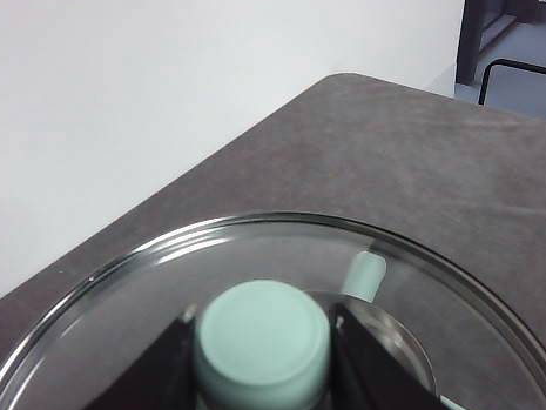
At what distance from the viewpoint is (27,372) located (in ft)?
0.504

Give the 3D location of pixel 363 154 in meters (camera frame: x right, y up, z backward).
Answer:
(0.137, 0.077, -0.811)

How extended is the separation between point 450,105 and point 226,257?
0.815 meters

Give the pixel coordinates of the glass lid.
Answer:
(89, 327)

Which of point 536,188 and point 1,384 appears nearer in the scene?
point 1,384

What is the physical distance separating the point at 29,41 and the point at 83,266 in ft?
0.880

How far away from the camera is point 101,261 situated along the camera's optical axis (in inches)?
25.91

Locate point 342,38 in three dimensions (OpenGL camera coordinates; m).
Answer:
(0.132, 0.319, -1.018)

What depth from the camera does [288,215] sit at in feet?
0.616

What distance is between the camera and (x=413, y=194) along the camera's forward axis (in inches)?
28.79

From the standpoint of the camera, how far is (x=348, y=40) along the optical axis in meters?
1.037

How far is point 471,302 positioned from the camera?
0.163 meters

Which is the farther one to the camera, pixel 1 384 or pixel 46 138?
pixel 46 138

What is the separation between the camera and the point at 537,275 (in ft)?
1.990

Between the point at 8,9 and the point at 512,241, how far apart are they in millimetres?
610

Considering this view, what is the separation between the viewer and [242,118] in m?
0.864

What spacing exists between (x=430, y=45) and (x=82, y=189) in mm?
1020

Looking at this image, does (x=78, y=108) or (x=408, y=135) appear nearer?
(x=78, y=108)
